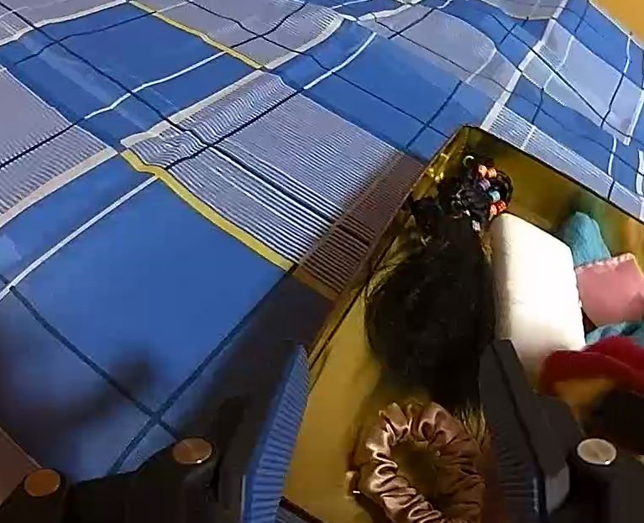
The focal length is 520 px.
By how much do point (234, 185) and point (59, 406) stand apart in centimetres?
16.5

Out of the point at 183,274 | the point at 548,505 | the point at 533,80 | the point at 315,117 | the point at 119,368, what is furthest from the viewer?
the point at 533,80

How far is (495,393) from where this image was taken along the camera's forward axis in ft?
0.34

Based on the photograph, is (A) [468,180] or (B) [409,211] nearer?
(B) [409,211]

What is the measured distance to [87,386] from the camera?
20.0 centimetres

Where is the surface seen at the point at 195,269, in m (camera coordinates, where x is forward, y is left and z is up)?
(0.255, 0.064, -0.004)

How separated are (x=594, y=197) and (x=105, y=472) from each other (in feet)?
1.10

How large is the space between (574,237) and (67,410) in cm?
30.6

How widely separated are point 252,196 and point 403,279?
4.06 inches

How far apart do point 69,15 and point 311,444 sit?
401 millimetres

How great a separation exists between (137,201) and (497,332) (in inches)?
7.94

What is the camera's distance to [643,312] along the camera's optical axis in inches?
9.93

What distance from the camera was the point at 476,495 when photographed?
18.9 centimetres

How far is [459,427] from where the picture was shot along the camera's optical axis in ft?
0.68

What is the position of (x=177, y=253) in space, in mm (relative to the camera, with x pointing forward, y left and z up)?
(258, 74, 3)

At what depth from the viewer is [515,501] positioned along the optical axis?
3.11 inches

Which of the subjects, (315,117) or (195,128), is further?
(315,117)

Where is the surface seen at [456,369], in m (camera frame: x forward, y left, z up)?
(0.241, -0.064, -0.053)

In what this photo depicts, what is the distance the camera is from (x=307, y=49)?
0.43m

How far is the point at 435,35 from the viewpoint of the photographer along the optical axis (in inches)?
21.19

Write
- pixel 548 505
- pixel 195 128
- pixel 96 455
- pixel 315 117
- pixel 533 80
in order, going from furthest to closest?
pixel 533 80
pixel 315 117
pixel 195 128
pixel 96 455
pixel 548 505

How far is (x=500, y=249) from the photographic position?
0.907 ft

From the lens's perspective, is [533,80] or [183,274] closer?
[183,274]
